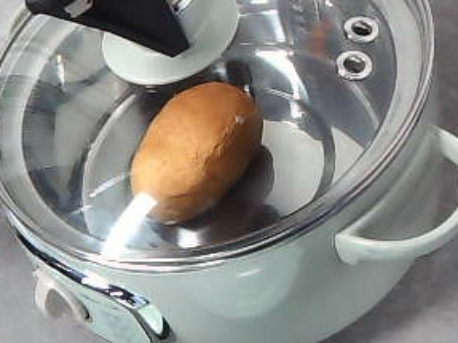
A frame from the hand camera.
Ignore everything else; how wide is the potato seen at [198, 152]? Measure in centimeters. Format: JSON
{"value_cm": 5.7}
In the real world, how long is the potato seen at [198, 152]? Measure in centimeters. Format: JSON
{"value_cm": 8.2}
